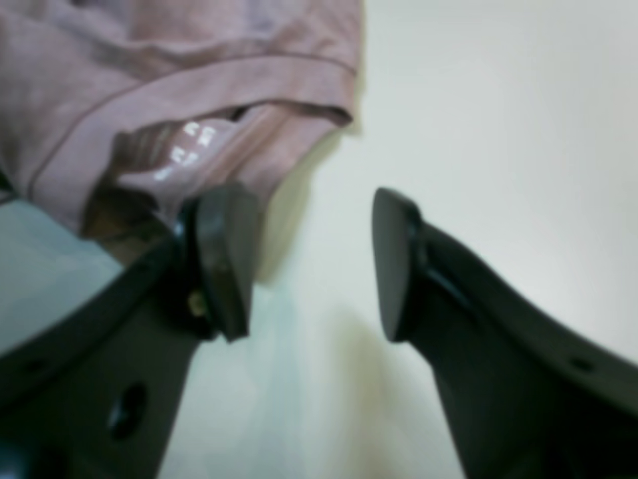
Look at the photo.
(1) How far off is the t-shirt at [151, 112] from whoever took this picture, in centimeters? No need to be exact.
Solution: Approx. 15 cm
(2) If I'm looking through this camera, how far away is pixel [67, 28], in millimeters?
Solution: Approx. 145 mm
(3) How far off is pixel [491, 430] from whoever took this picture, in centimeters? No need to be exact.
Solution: Approx. 7 cm
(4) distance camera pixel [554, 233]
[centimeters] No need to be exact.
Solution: Approx. 18 cm
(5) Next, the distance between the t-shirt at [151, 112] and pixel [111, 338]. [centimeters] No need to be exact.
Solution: Approx. 11 cm
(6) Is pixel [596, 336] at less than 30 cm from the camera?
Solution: Yes
